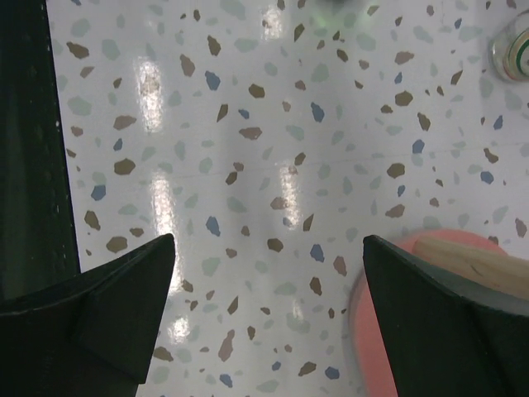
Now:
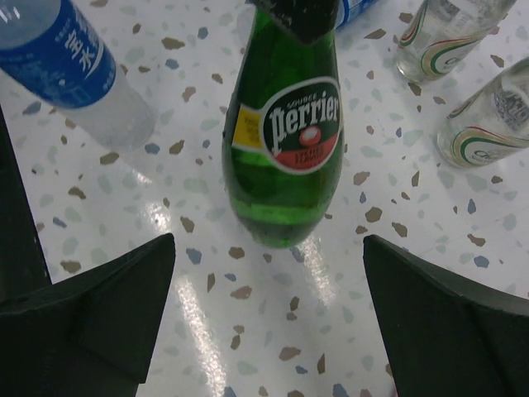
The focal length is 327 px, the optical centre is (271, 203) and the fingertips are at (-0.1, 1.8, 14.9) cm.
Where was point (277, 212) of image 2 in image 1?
out of view
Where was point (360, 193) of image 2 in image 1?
[398, 73]
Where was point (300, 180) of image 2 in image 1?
out of view
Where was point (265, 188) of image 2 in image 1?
out of view
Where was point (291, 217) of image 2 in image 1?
out of view
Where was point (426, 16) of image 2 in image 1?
out of view
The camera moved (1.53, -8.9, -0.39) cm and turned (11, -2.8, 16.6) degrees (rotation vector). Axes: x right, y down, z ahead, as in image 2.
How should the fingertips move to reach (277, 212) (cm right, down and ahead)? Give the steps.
Same point in image 1: out of view, so can't triangulate
Estimated depth ~ 16.5 cm
Right of the camera = (x - centre x) * depth / focal length = (277 - 271) * 16.5 / 327 = 0.3 cm
Down from the camera = (y - centre y) * depth / focal length = (212 - 203) * 16.5 / 327 = 0.5 cm
Offset = (right, down, depth) - fingertips = (0.3, 0.5, 16.5) - (-0.1, 1.8, 14.9) = (0.4, -1.3, 1.6) cm
Is that point where the fingertips would close? no
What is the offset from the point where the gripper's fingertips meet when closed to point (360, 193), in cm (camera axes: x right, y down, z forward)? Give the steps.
Same point in image 1: (398, 73)
Lens distortion: small
Corrected for the turn = (398, 73) rotated by (-11, 2.8, -16.6) degrees = (376, 108)
Shift in y = 108 - 193 = -85 px
Pixels from centre = 108 - 203 = -95 px
Depth = (focal length * move down - pixels from centre * move ahead) / shift = (327 * (-8.9) - (-95) * (-0.39)) / (-85) = (-2910.3 - 37.05) / (-85) = -2947.35 / (-85) = 34.7 cm
Right of the camera ~ 9.6 cm
Down from the camera ~ -1.0 cm
Offset = (right, down, depth) - fingertips = (9.6, -1.0, 34.7) - (-0.1, 1.8, 14.9) = (9.7, -2.8, 19.8) cm
Is that point where the fingertips would close? no
